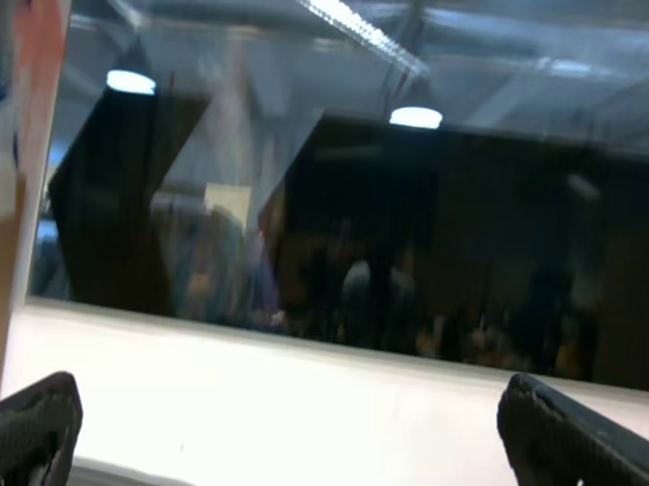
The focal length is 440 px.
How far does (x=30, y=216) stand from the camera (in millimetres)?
763

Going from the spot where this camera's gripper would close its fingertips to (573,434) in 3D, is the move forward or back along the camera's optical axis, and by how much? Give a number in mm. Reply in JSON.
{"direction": "back", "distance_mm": 18}

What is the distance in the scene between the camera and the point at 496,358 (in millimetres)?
801

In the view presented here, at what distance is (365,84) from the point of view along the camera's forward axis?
81.1 centimetres

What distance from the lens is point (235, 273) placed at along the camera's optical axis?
2.619 ft

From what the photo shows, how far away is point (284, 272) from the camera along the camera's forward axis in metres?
0.799

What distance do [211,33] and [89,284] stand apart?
1.724 feet

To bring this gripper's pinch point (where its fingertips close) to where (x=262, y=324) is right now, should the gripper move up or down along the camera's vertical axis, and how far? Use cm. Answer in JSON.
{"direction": "down", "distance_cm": 11.5}

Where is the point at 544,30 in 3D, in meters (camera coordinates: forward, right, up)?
(0.831, 0.398, 0.388)

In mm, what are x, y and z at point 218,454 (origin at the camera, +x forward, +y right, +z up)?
(749, -186, -369)

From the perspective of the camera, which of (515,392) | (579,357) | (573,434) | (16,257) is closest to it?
(573,434)

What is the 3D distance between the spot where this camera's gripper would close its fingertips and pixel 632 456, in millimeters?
60

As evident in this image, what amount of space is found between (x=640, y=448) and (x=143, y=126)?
862mm

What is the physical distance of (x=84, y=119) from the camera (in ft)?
2.607

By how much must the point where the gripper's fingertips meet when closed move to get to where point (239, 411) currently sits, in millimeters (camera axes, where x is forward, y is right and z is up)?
(661, -140, -260)

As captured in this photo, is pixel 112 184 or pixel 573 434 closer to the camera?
pixel 573 434

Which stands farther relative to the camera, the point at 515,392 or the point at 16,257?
the point at 16,257

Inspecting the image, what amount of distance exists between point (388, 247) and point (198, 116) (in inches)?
16.78

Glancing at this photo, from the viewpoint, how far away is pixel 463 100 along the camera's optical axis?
817mm

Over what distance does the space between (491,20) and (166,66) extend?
23.79 inches

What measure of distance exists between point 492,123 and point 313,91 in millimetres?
330

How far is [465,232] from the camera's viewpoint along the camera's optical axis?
0.811m

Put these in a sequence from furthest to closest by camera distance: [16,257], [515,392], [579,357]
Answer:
[579,357] → [16,257] → [515,392]

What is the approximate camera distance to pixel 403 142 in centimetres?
81.0

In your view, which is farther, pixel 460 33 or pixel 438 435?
pixel 460 33

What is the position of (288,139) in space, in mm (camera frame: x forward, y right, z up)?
(803, -67, 189)

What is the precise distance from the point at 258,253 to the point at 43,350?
0.433m
